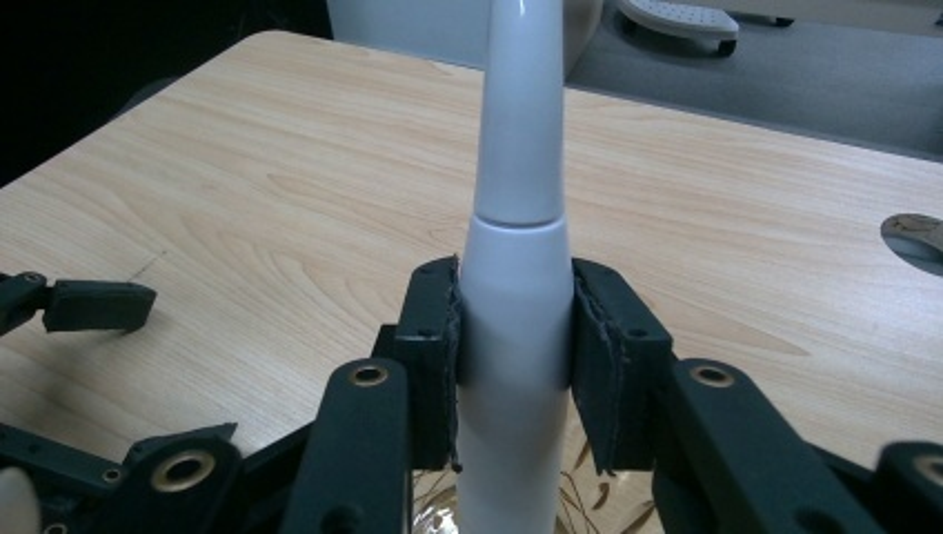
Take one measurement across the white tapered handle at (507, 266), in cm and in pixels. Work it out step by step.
True span ≈ 2.1 cm
Opposite edges: (459, 266), (570, 268)
Apparent span = √((570 − 459)² + (268 − 266)²) = 111 px
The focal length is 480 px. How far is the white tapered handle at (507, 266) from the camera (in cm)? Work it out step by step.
Depth = focal length × true span / apparent span = 480 × 2.1 / 111 = 9.1 cm
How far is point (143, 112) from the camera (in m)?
0.377
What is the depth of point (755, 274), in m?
0.257
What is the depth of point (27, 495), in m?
0.142
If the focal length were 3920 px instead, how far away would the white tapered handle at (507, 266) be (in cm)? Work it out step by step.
Depth = focal length × true span / apparent span = 3920 × 2.1 / 111 = 74.2 cm
